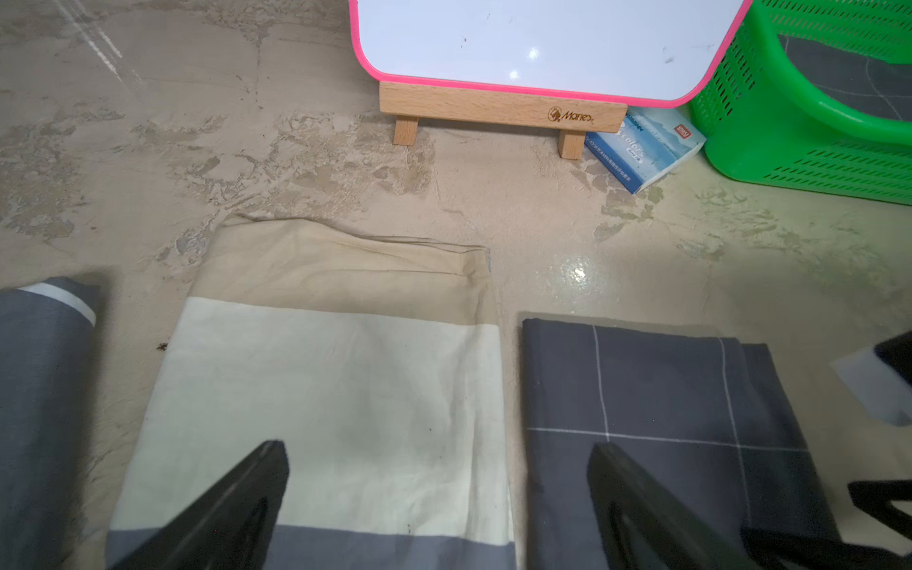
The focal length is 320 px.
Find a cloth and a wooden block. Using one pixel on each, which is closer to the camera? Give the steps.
Cloth: at (334, 347), depth: about 21.4 cm
Wooden block: at (406, 99), depth: about 24.1 cm
Compare the depths: 21.4 < 24.1
Answer: cloth
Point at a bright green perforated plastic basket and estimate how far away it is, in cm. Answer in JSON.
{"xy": [786, 137], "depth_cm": 25.6}
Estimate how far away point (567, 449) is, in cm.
20.5
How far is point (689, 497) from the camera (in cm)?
20.0
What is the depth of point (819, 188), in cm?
30.3
